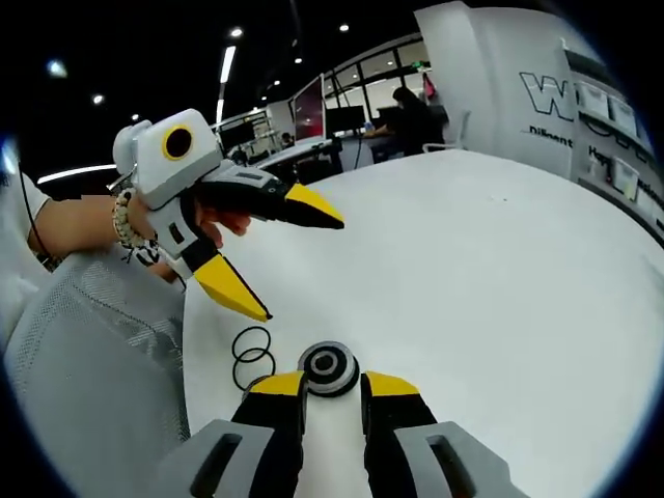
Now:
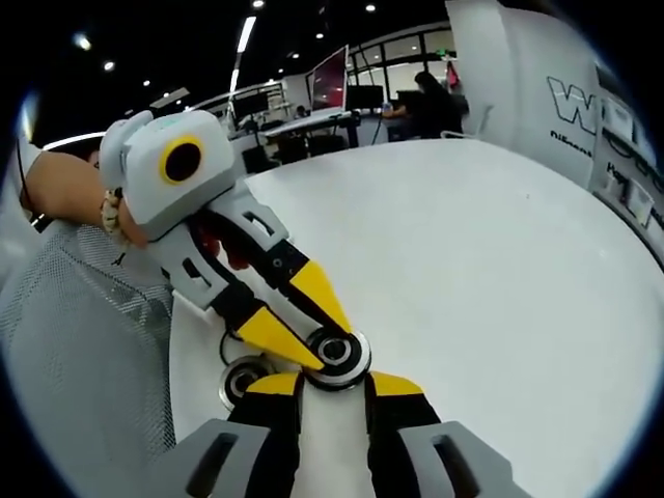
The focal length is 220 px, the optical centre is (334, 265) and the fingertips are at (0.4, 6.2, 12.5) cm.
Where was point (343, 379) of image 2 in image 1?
[333, 386]
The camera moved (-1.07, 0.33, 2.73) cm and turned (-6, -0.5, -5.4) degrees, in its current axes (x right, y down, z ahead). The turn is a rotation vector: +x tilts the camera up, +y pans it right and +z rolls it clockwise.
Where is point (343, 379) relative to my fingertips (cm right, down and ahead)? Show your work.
Same point in image 1: (333, 386)
Lens distortion: too large to triangulate
Estimated depth ≈ 10.9 cm
Right of the camera ≈ 0.5 cm
Down from the camera ≈ 6.3 cm
From the fingertips = (right, down, depth) − fingertips = (0.5, 6.3, 10.9) − (0.4, 6.2, 12.5) = (0.1, 0.1, -1.6) cm
Between the fingers? yes
